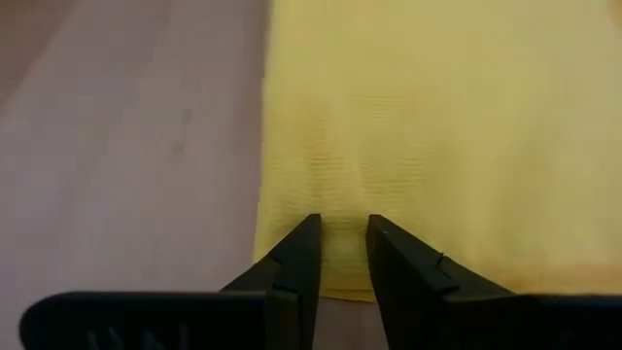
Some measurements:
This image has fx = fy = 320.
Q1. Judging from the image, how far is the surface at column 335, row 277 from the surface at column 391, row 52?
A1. The surface at column 391, row 52 lies at a distance from the surface at column 335, row 277 of about 103 mm.

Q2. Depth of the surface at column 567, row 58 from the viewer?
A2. In camera coordinates, the surface at column 567, row 58 has a depth of 150 mm.

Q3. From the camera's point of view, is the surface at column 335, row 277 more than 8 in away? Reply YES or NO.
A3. NO.

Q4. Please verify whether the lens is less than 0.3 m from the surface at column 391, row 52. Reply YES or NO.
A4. YES.

